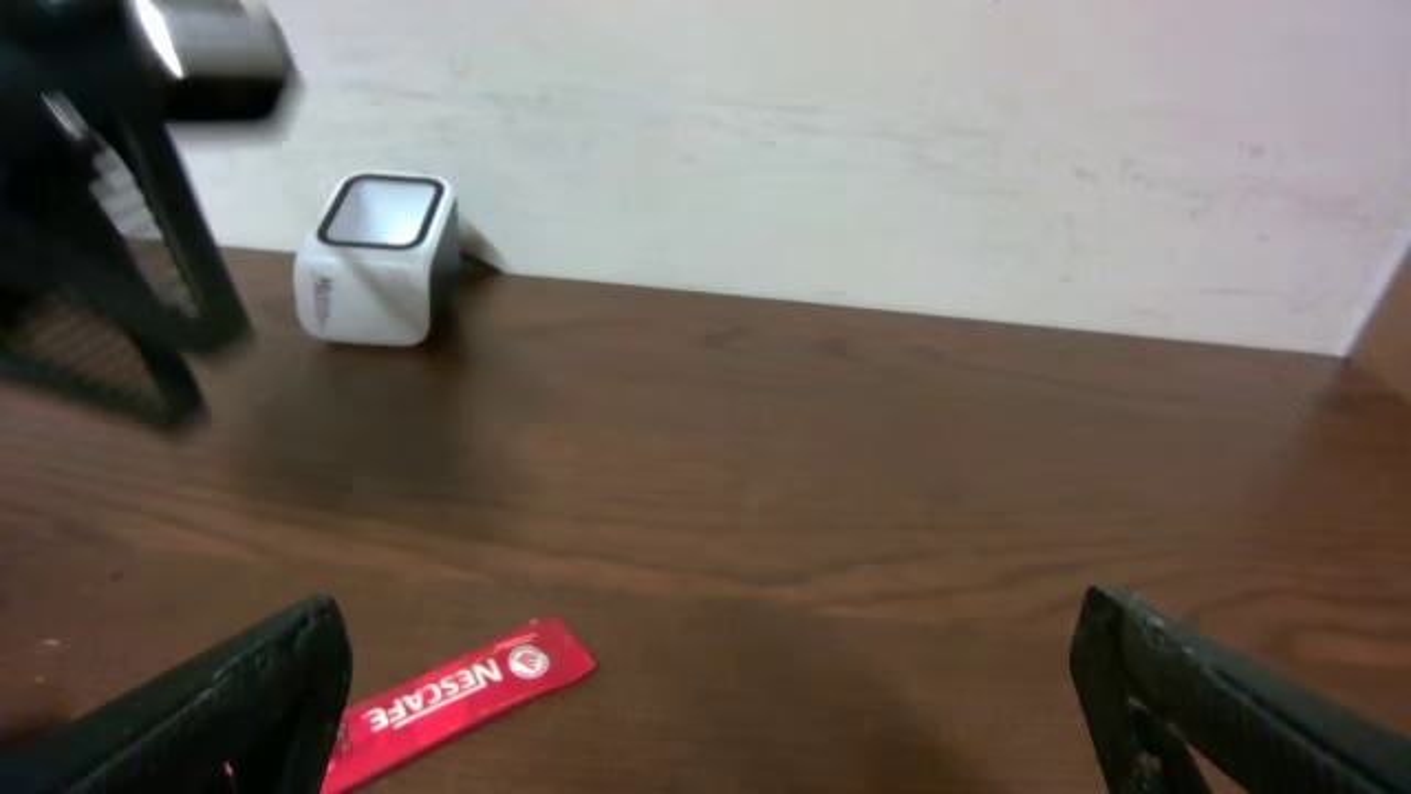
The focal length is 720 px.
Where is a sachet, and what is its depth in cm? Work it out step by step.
Position in the image: (453, 684)
Edge pixels: (432, 670), (462, 734)
Span in pixels = √((462 − 432)² + (734 − 670)²) = 71 px
Real span ≈ 2.7 cm
Depth = focal length × real span / span in pixels = 720 × 2.7 / 71 = 27.4 cm
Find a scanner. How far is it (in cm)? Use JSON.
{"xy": [380, 261], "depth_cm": 45.8}
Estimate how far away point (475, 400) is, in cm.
44.2
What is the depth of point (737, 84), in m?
0.518
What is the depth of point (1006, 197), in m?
0.544
